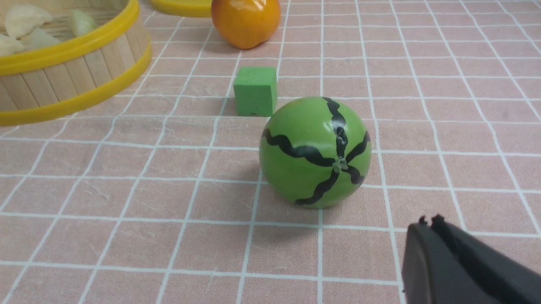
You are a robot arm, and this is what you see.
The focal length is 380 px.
Panning a tight window horizontally from the dumpling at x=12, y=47 toward the toy watermelon: is that a pan to the left or right?
Answer: right
If you scatter-plot the objects' pixel coordinates on matplotlib's default y-up axes without inverting them, which of the toy watermelon or the dumpling is plotted lower?
Answer: the dumpling
A gripper sweeps horizontally across the image from the right edge to the left edge. Which does it pass first, the toy watermelon or the dumpling?
Answer: the toy watermelon
Ranked by vertical place in the image, with rank 1 nearest the top edge, which of the toy watermelon or the dumpling has the higher-numbered rank?
Answer: the toy watermelon
Using a heat-style depth colormap where near is light and far is dark, would the dumpling or the toy watermelon be the lighter patch? Answer the dumpling or the toy watermelon.
Answer: the toy watermelon
